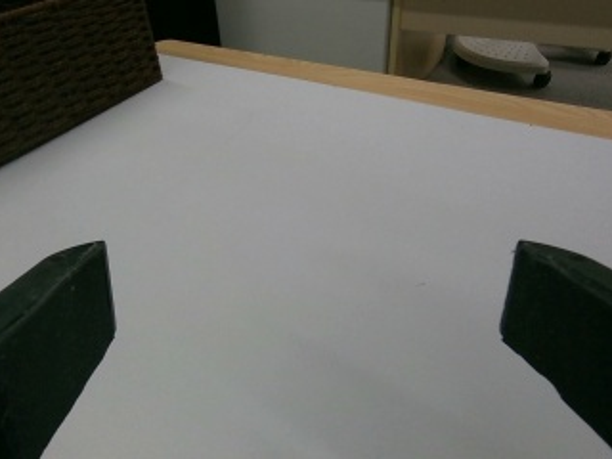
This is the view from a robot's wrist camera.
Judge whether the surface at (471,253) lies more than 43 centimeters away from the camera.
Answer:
Nope
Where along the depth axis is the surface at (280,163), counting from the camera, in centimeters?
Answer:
36.4 centimeters
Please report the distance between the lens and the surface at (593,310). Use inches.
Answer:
3.1 inches
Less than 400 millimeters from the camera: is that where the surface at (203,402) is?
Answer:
Yep
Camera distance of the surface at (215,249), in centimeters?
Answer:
28.9 centimeters
